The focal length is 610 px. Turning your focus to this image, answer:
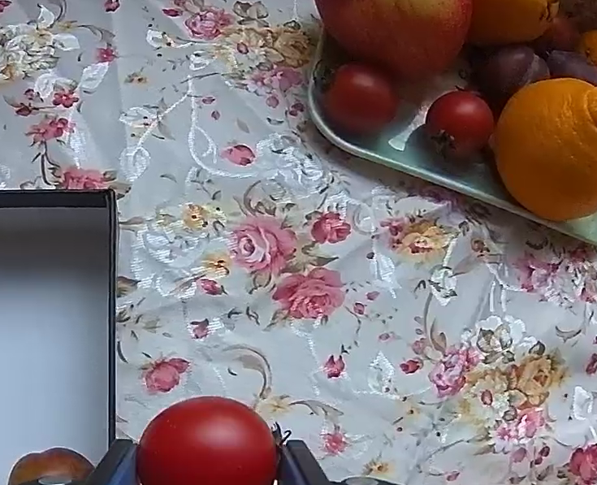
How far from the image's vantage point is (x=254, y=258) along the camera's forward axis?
254mm

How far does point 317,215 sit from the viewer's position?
26.6cm

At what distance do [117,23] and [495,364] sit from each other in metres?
0.244

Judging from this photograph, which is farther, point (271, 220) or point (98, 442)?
point (271, 220)

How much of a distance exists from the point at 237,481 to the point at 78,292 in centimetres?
12.5

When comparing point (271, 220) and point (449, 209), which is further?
point (449, 209)

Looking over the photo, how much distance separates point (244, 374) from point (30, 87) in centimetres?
16.5

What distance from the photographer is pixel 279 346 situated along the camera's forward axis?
24.2 cm

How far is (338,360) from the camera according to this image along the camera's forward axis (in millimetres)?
245

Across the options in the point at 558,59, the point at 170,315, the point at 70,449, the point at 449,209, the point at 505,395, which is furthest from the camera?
the point at 558,59

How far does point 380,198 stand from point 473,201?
49mm

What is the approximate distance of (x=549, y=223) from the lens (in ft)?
0.930

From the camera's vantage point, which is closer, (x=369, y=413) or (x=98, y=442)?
(x=98, y=442)

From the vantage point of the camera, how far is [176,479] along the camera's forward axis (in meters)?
0.129

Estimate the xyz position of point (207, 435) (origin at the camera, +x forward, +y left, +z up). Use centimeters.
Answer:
(13.2, 2.0, -4.4)

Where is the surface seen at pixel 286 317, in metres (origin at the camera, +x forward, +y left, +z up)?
(0.247, 0.005, -0.030)

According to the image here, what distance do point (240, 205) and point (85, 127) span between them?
79 millimetres

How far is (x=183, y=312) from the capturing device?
0.781 ft

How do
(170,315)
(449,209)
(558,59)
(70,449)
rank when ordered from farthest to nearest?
(558,59) → (449,209) → (170,315) → (70,449)

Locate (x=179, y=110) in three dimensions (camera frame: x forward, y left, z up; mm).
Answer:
(273, 53, 62)

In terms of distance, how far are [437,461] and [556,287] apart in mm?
109

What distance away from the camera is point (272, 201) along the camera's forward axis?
0.869 feet

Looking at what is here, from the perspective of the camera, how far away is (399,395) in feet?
0.804
